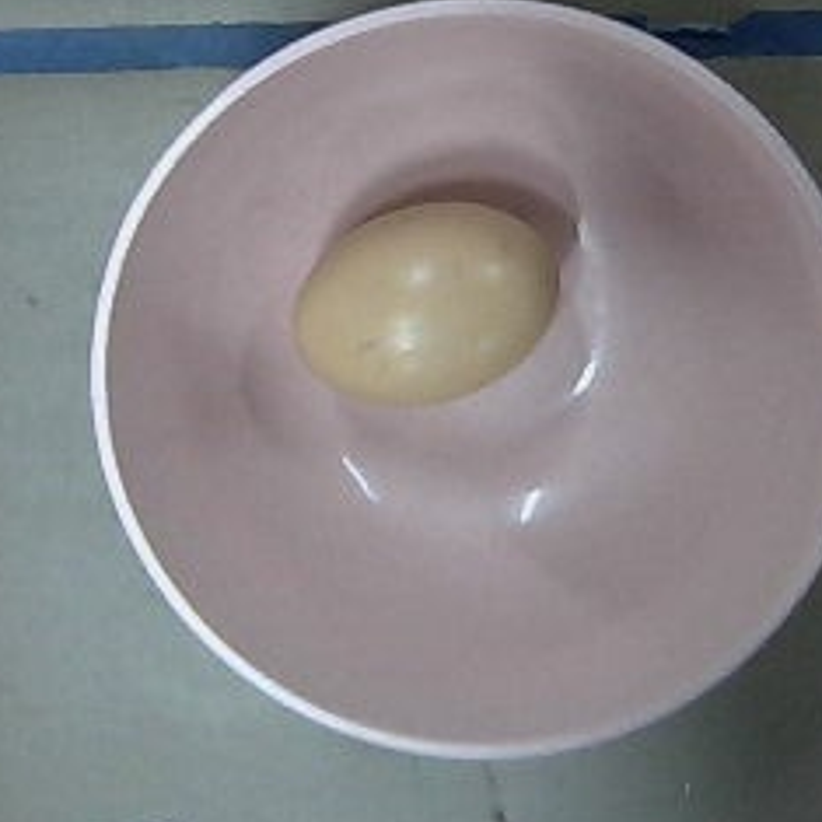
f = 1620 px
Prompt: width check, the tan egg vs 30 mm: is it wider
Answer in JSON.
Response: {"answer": true}

